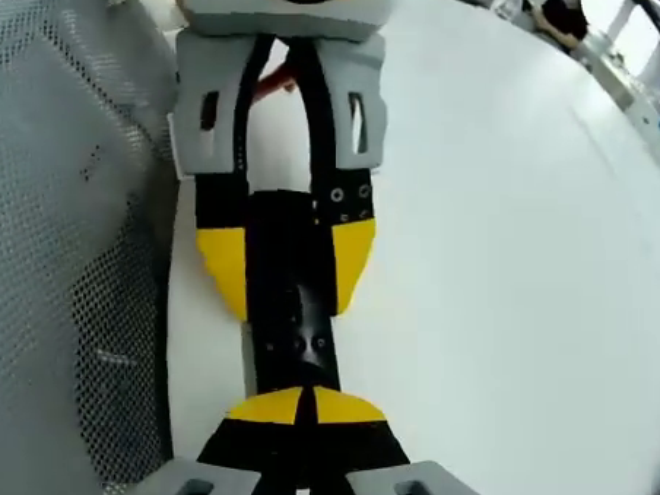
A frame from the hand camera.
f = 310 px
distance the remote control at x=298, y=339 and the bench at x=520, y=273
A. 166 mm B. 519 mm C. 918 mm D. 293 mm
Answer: A
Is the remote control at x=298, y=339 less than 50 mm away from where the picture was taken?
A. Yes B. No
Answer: B
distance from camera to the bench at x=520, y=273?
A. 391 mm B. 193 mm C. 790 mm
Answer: B
